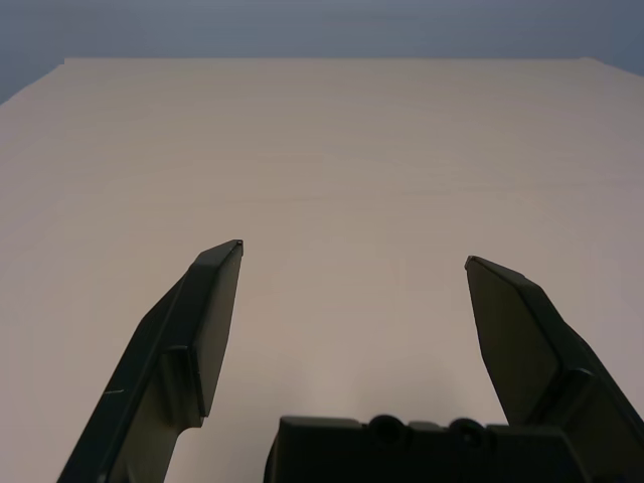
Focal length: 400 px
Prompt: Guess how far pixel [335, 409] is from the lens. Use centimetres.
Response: around 19.2 centimetres

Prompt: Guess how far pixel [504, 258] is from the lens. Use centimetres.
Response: around 27.7 centimetres

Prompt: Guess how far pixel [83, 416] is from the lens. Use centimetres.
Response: around 18.5 centimetres

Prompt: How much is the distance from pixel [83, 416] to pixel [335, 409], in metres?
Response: around 0.119 metres

